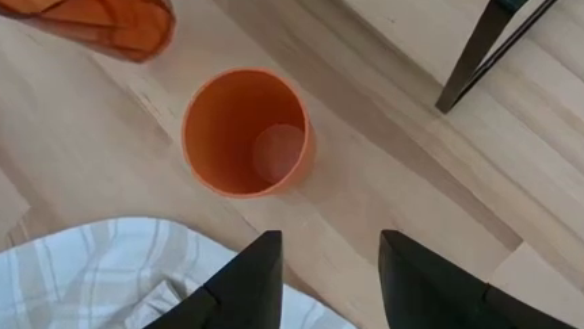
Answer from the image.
The photo places the surface at (522, 316) at a depth of 65 millimetres.
The surface at (409, 114) and the surface at (209, 261) sit about 197 millimetres from each other.
Measured from the camera, the surface at (300, 202) is 354 millimetres away.
The depth of the surface at (409, 114) is 344 millimetres.
Measured from the camera, the surface at (461, 217) is 328 millimetres away.
The distance from the surface at (461, 217) to the surface at (522, 316) is 278 millimetres.
The range from the camera to the surface at (38, 214) is 403 millimetres.
